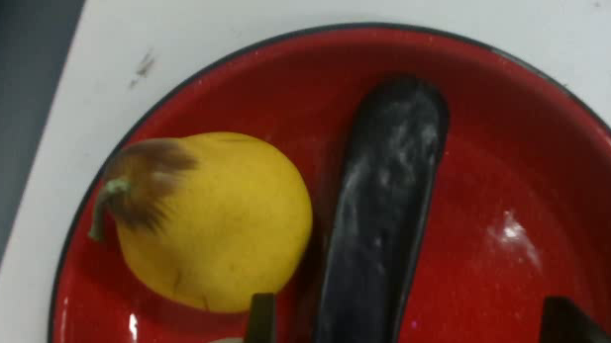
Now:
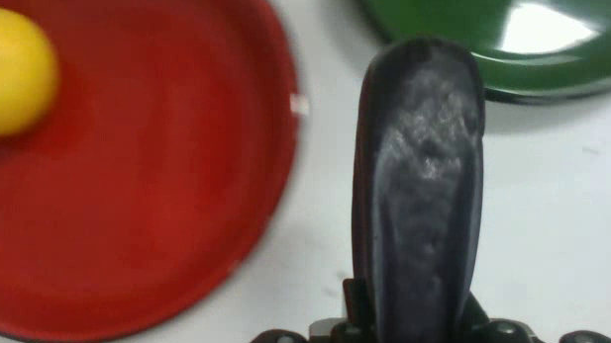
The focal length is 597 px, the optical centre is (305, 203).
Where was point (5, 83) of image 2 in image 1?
[272, 254]
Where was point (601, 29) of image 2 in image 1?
out of view
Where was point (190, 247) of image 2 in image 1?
out of view
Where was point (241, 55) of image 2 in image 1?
[578, 244]
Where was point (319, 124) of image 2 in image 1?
out of view
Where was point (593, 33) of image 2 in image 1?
out of view
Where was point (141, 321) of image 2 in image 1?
out of view
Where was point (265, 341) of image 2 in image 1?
on the gripper
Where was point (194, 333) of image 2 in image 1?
out of view
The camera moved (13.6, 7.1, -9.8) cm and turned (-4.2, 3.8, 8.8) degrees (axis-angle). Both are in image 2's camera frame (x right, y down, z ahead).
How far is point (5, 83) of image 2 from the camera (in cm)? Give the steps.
Match in image 1: (272, 254)
Lens distortion: small
Without the rotation = (272, 254) rotated by (4.2, -3.8, -8.8) degrees = (237, 218)
Disparity in x = 237 − 5 = 232 px
Pixels from centre = 237 − 305 = -68 px
Depth = (focal length × move right − pixels from centre × move ahead) ÷ disparity = (597 × 13.6 − (-68) × (-9.8)) ÷ 232 = (8119.2 − 666.4) ÷ 232 = 7452.8 ÷ 232 = 32.1 cm
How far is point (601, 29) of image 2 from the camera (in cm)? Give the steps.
Match in image 1: out of view, so can't triangulate
Depth ≈ 34.6 cm
